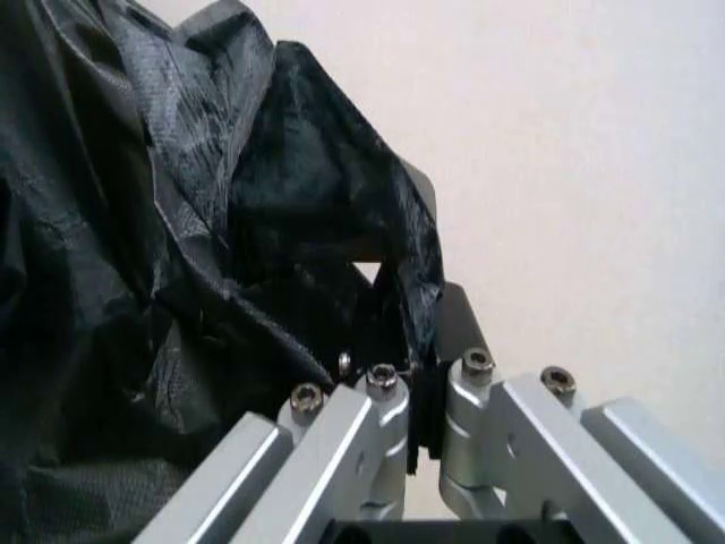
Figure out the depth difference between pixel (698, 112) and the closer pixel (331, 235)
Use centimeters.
17.8
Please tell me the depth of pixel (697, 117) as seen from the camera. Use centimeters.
29.7
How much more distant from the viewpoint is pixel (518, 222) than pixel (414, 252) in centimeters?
17.9
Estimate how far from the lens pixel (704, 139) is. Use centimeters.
30.2
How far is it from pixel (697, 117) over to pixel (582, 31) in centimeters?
12.0
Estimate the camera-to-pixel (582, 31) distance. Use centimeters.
27.0
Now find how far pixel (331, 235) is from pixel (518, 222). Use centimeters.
22.1
